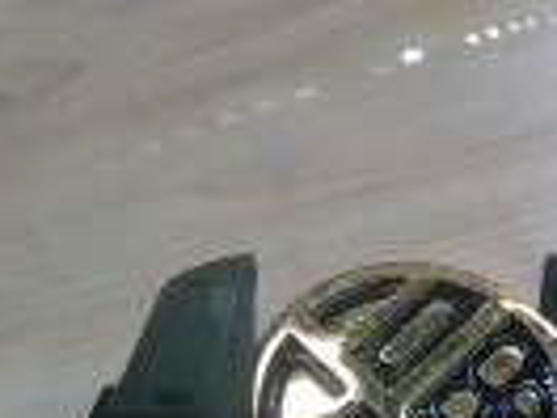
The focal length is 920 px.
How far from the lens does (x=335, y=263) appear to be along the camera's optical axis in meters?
0.20

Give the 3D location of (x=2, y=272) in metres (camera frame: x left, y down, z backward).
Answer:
(0.060, 0.014, -0.202)

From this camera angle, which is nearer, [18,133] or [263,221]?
[263,221]

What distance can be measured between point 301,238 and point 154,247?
0.03 metres

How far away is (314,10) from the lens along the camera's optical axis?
0.25 m

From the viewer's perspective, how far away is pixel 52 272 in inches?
7.91

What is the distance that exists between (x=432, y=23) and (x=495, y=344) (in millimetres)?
162

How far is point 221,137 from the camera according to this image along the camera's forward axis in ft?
0.73

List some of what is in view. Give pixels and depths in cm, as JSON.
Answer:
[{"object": "lid", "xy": [52, 69], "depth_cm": 24.0}]

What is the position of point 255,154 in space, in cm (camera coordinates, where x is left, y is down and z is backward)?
(0.5, -1.2, -21.8)

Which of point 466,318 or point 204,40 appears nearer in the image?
point 466,318

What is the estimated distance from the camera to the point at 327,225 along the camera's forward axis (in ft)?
0.67

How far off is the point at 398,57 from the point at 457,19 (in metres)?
0.02

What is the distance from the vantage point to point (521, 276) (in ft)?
0.63

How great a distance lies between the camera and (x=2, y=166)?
0.22m

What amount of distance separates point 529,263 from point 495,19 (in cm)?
7.8

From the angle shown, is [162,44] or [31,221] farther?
[162,44]

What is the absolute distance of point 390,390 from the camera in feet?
0.31
